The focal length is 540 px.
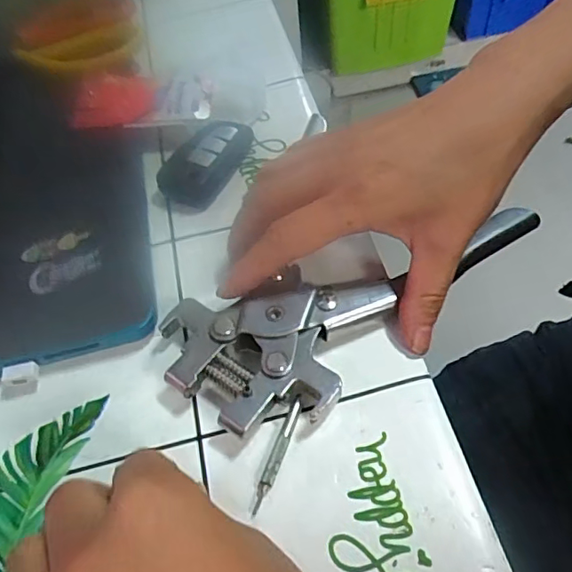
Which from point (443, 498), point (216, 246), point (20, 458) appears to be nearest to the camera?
point (443, 498)

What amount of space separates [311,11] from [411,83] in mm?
360

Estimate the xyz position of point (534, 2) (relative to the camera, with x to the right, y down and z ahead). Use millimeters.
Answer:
(639, -730, 1341)

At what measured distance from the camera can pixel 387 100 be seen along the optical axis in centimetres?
151.1

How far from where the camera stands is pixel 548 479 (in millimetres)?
320

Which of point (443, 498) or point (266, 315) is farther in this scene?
point (266, 315)

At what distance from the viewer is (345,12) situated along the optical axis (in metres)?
1.253

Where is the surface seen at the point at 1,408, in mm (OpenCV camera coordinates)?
(-131, 56, 253)

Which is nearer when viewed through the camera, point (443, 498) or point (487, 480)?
point (443, 498)

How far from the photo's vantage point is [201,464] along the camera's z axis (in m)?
0.231

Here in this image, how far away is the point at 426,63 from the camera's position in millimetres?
1454

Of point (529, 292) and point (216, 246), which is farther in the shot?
point (529, 292)

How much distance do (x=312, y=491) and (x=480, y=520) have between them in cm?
6.5

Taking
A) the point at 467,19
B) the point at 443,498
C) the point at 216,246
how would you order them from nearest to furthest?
the point at 443,498 → the point at 216,246 → the point at 467,19

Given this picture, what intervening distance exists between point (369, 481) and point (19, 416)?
16.0 cm

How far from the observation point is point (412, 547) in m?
0.203

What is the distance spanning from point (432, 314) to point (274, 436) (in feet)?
0.283

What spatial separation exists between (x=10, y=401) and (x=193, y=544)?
0.520 ft

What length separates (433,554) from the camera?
0.658 ft

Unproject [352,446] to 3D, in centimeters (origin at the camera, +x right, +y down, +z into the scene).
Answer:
(2.8, 6.7, 22.7)

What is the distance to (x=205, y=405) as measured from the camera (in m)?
0.243

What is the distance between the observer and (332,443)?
0.228 meters
